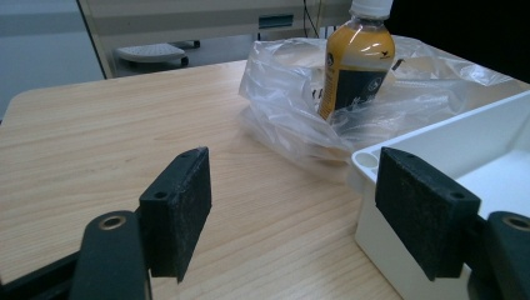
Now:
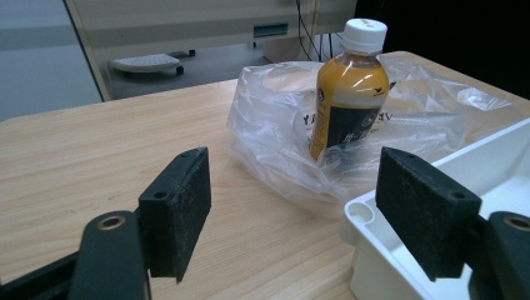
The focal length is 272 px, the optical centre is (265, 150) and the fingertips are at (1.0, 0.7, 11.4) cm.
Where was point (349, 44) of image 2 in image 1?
[358, 9]
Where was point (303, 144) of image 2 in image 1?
[311, 110]
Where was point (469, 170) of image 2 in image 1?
[470, 136]
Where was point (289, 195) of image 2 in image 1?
[298, 157]
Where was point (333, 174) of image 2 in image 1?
[341, 130]
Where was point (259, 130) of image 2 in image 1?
[271, 94]
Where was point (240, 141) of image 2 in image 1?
[252, 106]
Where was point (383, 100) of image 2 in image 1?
[389, 65]
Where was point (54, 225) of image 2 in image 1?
[76, 182]
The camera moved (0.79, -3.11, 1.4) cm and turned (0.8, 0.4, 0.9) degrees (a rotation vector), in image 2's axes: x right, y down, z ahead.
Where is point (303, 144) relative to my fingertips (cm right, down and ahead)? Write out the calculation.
Same point in image 1: (311, 110)
Lens distortion: small
With the camera's turn undone = (311, 110) rotated by (-0.8, -0.4, -0.9) degrees = (308, 113)
Shift in y = 113 − 144 = -31 px
Pixels from centre = 113 − 150 = -37 px
Depth = (focal length × move down − pixels from centre × move ahead) / shift = (272 × (-3.11) − (-37) × 1.4) / (-31) = (-845.92 − (-51.8)) / (-31) = -794.12 / (-31) = 25.6 cm
Right of the camera = (x − centre x) × depth / focal length = (303 − 265) × 25.6 / 272 = 3.6 cm
Down from the camera = (y − centre y) × depth / focal length = (144 − 150) × 25.6 / 272 = -0.6 cm
From the fingertips = (right, down, depth) − fingertips = (3.6, -0.6, 25.6) − (1.0, 0.7, 11.4) = (2.6, -1.3, 14.2) cm
Between the fingers? no
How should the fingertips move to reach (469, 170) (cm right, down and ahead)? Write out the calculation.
Same point in image 1: (470, 136)
Lens distortion: small
With the camera's turn undone = (470, 136) rotated by (-0.8, -0.4, -0.9) degrees = (467, 137)
Shift in y = 137 − 170 = -33 px
Pixels from centre = 137 − 150 = -13 px
Depth = (focal length × move down − pixels from centre × move ahead) / shift = (272 × (-3.11) − (-13) × 1.4) / (-33) = (-845.92 − (-18.2)) / (-33) = -827.72 / (-33) = 25.1 cm
Right of the camera ≈ 19.0 cm
Down from the camera ≈ 1.9 cm
From the fingertips = (right, down, depth) − fingertips = (19.0, 1.9, 25.1) − (1.0, 0.7, 11.4) = (18.0, 1.2, 13.7) cm
Between the fingers? no
